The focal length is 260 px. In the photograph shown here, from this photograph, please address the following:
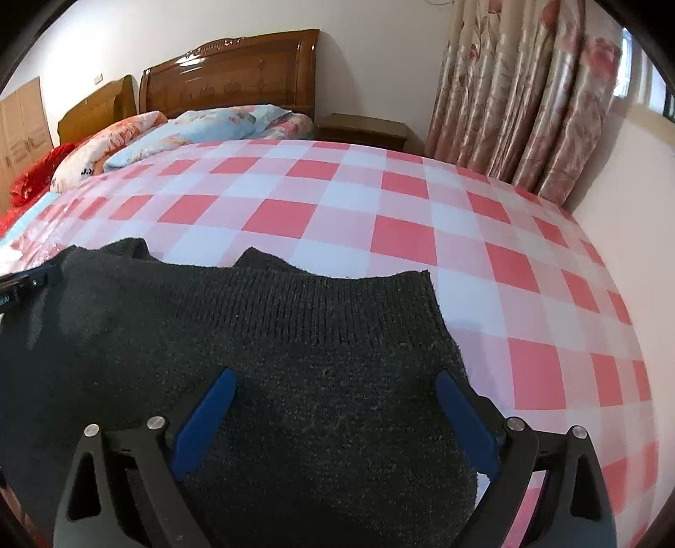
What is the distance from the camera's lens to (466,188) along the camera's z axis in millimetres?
289

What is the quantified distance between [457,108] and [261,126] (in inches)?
34.43

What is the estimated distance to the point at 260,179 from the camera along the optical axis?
0.265m

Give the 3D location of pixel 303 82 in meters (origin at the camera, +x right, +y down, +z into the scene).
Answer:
(-0.186, -1.196, 1.102)

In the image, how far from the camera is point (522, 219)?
262 millimetres

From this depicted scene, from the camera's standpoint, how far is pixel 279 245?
19.6 centimetres

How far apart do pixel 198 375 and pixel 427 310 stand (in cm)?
13.7

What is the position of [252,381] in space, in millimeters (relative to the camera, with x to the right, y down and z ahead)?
(-42, 44, 121)

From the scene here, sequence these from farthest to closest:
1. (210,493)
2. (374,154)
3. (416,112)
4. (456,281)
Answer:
1. (416,112)
2. (374,154)
3. (456,281)
4. (210,493)

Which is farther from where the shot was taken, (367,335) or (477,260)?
(477,260)

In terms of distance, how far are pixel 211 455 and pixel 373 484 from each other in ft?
0.247

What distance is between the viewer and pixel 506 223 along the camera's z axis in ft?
0.814

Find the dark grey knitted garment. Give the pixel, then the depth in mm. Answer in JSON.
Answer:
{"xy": [295, 321], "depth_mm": 144}

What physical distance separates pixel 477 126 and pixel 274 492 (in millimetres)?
911

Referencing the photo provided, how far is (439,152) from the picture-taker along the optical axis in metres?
0.979

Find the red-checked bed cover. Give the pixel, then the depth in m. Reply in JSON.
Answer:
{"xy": [422, 236], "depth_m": 0.214}

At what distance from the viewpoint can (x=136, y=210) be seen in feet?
0.752

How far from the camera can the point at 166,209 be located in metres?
0.228

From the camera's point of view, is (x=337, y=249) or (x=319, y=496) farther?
(x=337, y=249)
